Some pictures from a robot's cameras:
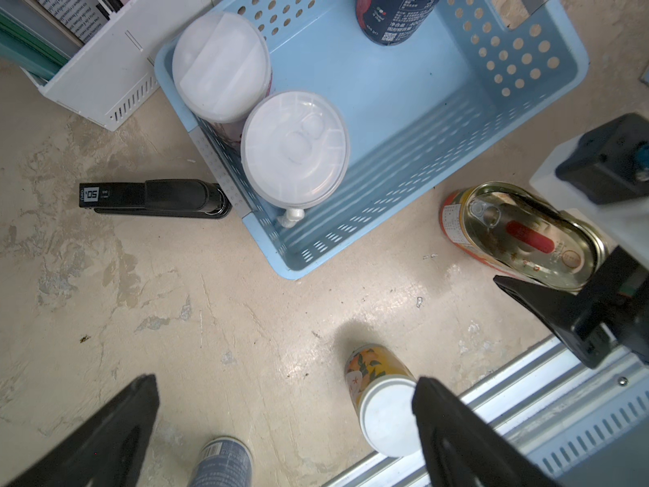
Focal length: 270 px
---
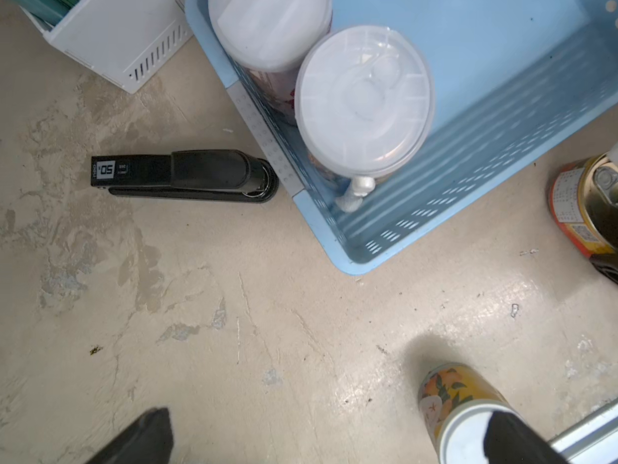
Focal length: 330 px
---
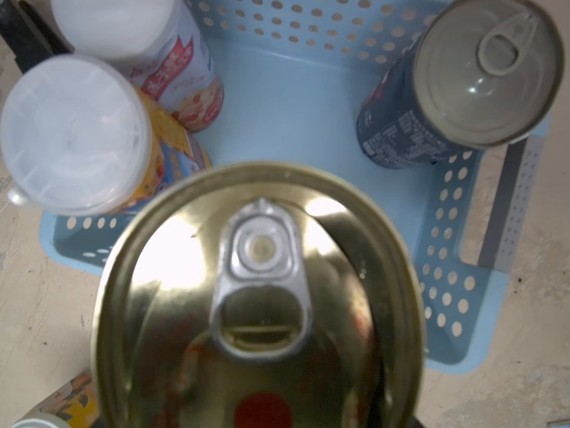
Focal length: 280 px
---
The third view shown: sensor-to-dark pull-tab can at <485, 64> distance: 161 millimeters
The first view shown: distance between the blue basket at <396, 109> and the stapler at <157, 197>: 260 millimeters
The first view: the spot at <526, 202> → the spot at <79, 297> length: 479 millimeters
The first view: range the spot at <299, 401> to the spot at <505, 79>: 385 millimeters
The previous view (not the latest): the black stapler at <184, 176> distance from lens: 256 millimeters
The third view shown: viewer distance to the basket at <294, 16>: 221 millimeters
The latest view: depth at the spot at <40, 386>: 254 millimeters
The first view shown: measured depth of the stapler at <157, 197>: 231 millimeters
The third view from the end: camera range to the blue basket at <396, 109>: 303 millimeters
